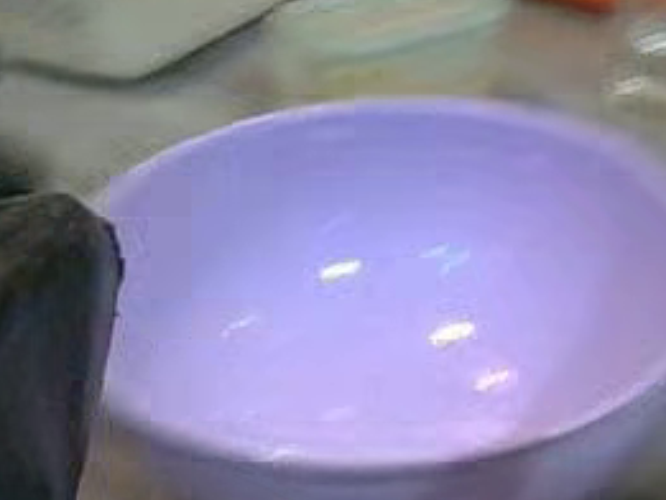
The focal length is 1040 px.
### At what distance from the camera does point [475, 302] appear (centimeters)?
The depth is 27cm.

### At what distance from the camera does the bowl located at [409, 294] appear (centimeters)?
The depth is 27cm.

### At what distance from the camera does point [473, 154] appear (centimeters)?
The depth is 28cm.

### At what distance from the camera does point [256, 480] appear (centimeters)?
The depth is 18cm.

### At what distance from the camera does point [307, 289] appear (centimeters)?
The depth is 27cm.

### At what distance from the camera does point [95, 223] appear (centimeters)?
The depth is 9cm.

